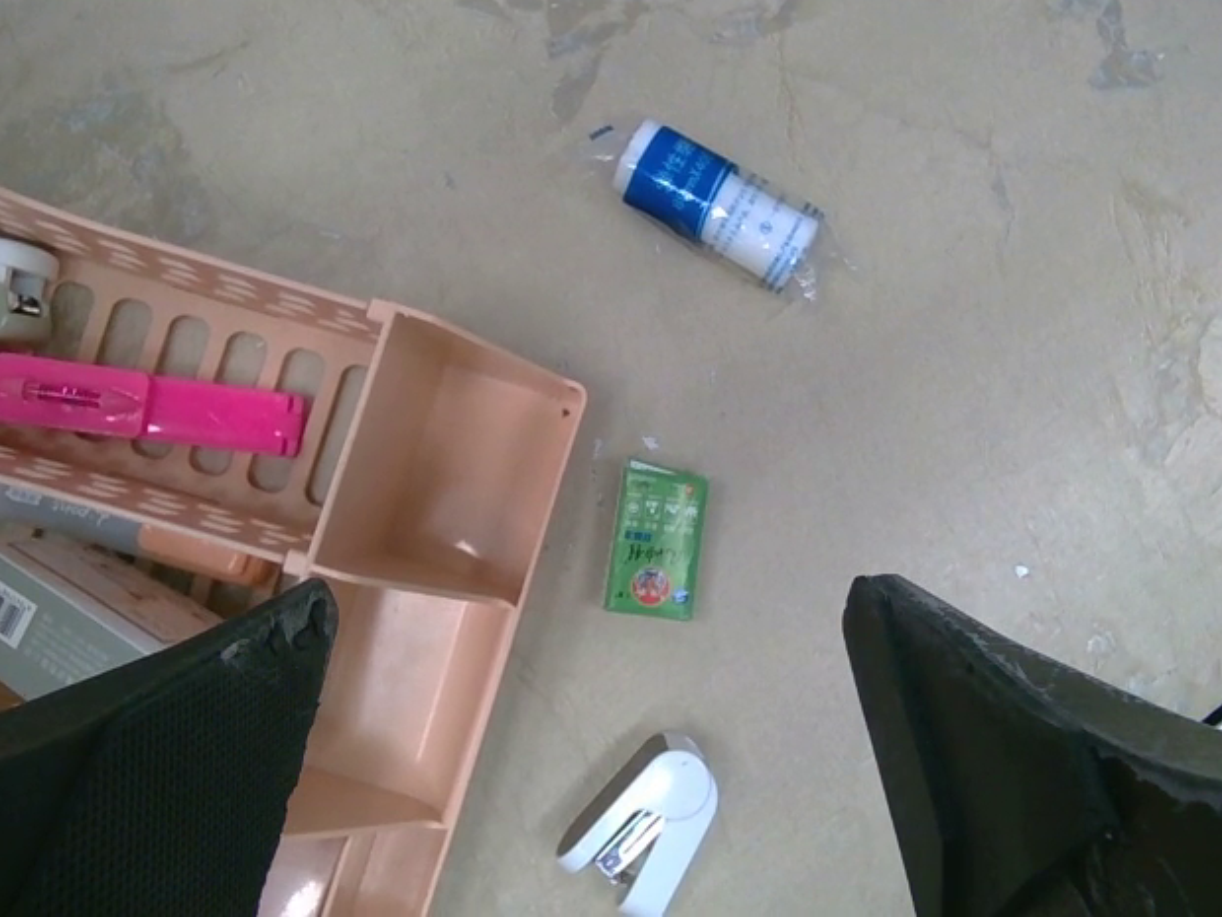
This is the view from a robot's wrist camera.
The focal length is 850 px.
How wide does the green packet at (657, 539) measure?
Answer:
Approximately 3.4 cm.
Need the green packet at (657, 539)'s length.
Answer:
Estimated 5.7 cm.
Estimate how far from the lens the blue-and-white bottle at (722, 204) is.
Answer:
Roughly 32.7 cm from the viewpoint.
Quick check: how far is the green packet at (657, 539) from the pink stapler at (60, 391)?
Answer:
Estimated: 22.4 cm.
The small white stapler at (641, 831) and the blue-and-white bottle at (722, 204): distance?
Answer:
Just about 23.8 cm.
